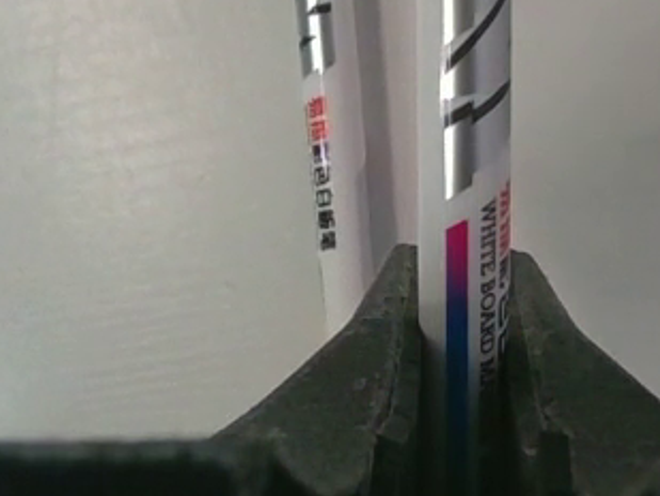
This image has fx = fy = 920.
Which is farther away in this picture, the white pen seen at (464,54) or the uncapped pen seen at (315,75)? uncapped pen
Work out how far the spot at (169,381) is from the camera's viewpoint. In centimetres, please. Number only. 21
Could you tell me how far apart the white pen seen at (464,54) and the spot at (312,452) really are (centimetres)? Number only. 4
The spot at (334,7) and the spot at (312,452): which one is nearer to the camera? spot at (312,452)
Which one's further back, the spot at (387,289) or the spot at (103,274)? spot at (103,274)
